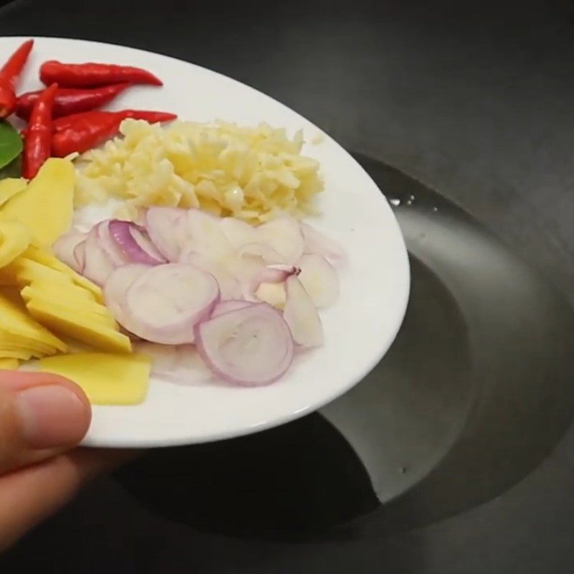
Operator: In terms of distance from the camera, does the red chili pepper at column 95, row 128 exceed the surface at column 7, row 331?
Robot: yes
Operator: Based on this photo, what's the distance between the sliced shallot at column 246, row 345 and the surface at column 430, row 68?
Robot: 0.234 m
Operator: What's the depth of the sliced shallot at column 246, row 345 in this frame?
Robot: 0.308 m
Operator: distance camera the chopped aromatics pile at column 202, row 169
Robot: 0.353 m
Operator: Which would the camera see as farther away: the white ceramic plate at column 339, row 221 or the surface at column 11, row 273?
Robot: the white ceramic plate at column 339, row 221
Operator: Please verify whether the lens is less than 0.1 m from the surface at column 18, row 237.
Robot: no
